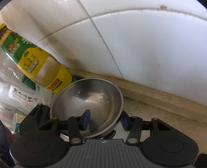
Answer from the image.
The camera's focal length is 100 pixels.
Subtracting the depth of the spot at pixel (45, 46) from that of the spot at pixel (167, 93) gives -6.9 cm.
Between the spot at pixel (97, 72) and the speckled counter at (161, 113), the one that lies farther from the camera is the spot at pixel (97, 72).
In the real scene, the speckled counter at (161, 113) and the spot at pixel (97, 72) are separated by 15.3 cm, point to point.
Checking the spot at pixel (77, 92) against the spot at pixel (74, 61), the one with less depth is the spot at pixel (77, 92).
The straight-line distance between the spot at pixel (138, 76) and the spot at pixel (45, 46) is 22.7 cm.
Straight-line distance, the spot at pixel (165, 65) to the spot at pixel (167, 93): 6.2 cm.
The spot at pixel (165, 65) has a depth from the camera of 8.6 cm.
